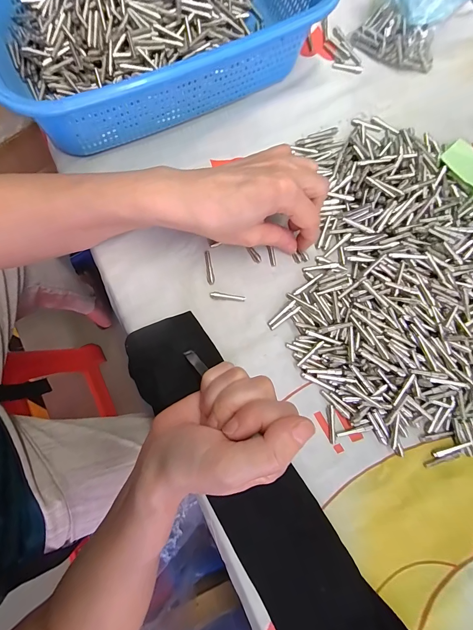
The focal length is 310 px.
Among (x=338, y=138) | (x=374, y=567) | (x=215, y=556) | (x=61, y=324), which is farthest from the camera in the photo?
(x=61, y=324)

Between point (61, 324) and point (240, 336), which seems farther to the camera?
point (61, 324)

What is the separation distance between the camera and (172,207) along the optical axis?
0.210 m

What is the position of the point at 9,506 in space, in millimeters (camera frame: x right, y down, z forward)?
(-257, 216, 333)

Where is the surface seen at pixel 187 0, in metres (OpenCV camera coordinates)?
(-0.047, -0.302, 0.296)

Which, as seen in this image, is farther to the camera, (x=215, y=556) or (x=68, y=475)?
(x=215, y=556)

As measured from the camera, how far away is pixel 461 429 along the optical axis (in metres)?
0.254

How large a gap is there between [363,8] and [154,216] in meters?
0.316

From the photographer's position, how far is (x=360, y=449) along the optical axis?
0.246m

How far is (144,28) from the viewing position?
0.931ft

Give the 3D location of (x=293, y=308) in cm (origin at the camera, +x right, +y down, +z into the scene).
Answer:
(4.7, -0.5, 25.9)

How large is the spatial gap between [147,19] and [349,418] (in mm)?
401

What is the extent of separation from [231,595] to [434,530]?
0.718 metres

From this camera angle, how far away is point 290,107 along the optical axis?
302mm

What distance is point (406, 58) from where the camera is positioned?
0.311m

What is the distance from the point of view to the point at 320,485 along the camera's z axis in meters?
0.236

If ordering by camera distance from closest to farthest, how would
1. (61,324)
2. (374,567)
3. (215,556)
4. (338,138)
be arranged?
(374,567), (338,138), (215,556), (61,324)

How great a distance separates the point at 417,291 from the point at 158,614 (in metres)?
0.806

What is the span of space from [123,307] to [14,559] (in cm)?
32.3

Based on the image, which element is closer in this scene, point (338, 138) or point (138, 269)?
point (138, 269)

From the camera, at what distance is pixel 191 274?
0.857 feet

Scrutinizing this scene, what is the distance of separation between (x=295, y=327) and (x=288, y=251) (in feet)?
0.215

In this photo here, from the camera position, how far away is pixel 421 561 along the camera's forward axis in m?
0.233
